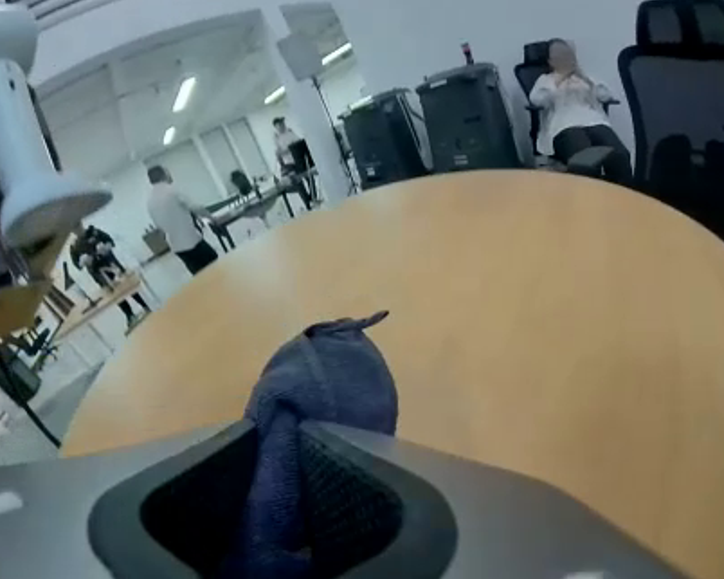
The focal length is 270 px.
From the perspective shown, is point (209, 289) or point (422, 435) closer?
point (422, 435)

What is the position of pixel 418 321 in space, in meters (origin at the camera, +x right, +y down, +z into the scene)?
(0.056, 0.031, 0.273)

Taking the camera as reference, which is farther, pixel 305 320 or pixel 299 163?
pixel 299 163

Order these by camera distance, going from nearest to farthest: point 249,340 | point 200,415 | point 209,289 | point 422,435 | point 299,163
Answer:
point 422,435, point 200,415, point 249,340, point 209,289, point 299,163

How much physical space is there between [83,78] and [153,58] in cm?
72.4

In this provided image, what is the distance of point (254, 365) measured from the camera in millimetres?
275

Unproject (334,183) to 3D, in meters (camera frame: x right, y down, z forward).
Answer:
(-0.236, -1.016, 2.513)

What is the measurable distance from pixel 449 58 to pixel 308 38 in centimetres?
107.9

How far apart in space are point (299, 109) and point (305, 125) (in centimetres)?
15.5

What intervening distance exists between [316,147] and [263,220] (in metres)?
0.852

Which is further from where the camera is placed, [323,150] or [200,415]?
[323,150]

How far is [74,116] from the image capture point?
1.501 meters

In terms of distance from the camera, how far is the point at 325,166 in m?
2.446

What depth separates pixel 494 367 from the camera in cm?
20.8

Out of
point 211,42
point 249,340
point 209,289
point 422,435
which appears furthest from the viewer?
point 211,42

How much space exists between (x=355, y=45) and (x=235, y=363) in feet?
10.042

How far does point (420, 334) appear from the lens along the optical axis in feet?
0.848

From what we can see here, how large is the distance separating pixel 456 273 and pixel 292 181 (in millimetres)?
2375

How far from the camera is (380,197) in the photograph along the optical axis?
62.4 centimetres

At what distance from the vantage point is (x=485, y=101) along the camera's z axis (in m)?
1.486

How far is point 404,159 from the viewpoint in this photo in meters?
2.098

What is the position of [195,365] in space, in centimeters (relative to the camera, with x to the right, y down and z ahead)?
(-21.1, 10.1, 30.0)

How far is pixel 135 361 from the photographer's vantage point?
0.340 meters
